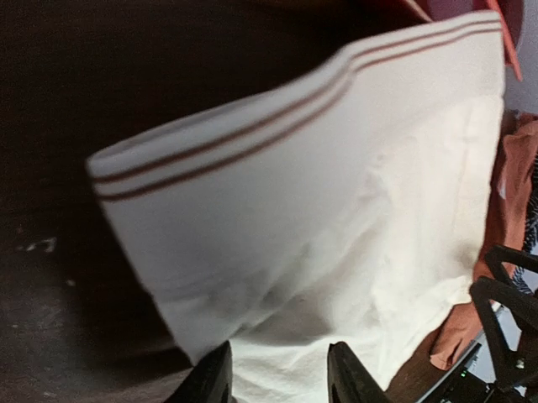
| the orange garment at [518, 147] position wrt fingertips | 22.3 cm to the right; 5.8 cm up; 14.2 cm forward |
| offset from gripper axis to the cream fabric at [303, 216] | 0.7 cm to the right; 4.7 cm up |
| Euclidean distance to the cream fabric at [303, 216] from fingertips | 5.1 cm |
